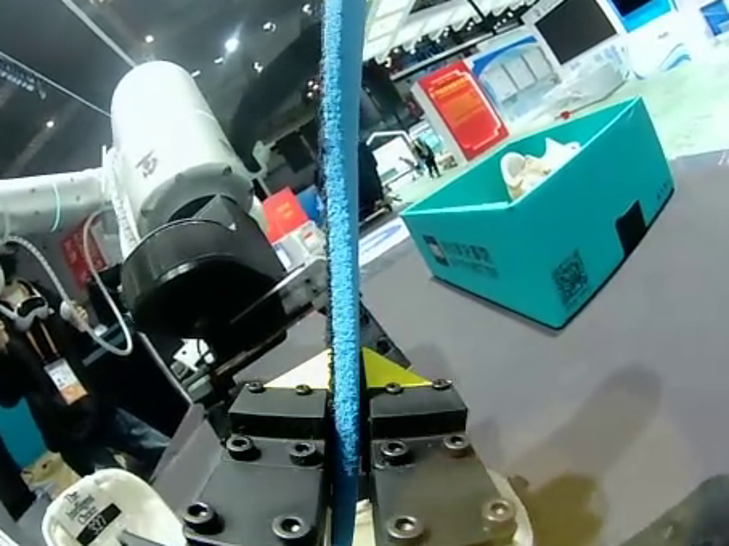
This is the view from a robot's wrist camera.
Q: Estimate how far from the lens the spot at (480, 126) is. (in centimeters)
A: 681.3
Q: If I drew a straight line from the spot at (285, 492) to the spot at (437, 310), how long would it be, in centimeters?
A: 47.8
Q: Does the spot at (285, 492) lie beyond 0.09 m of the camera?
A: Nope.
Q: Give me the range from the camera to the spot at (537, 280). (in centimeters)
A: 29.8
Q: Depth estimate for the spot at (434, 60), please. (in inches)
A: 278.3
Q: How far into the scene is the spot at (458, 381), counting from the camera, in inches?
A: 13.4
